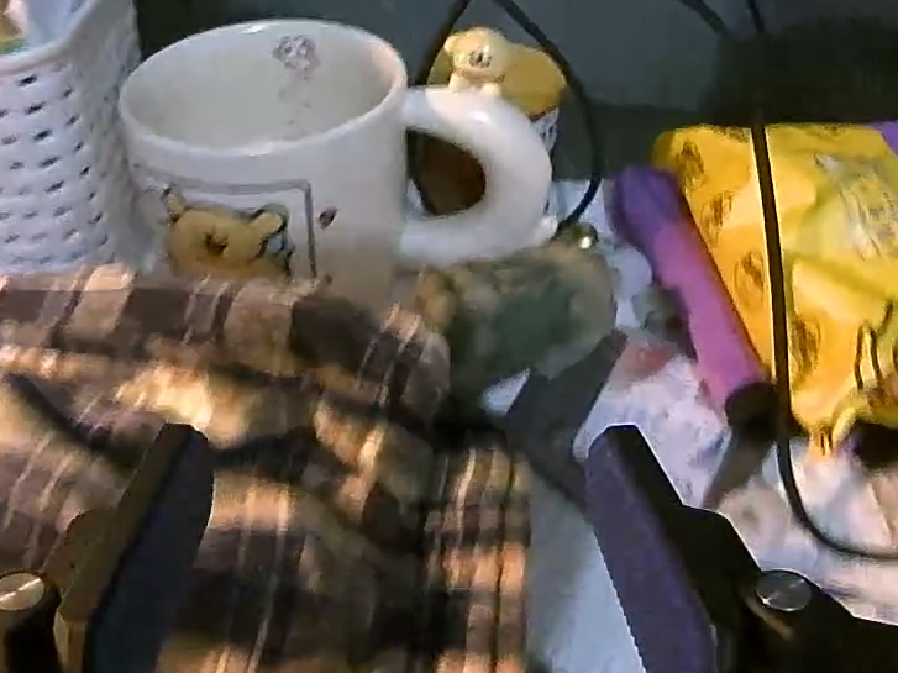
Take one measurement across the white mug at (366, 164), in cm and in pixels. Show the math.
True size ≈ 14.2 cm
Endpoints: (123, 126), (547, 194)
Apparent size = √((547 - 123)² + (194 - 126)²) = 429 px
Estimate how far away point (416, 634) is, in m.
0.143
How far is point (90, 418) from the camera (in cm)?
15.7
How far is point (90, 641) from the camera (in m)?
0.066
